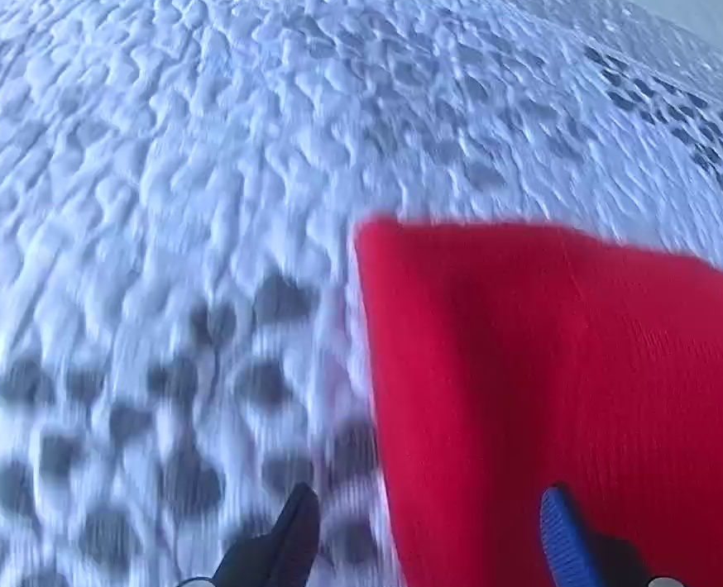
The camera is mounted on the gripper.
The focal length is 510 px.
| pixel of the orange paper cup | Not in view |
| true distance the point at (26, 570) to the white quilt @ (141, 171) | 17 centimetres |
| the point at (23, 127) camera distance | 22 centimetres |
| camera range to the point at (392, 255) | 18 centimetres |
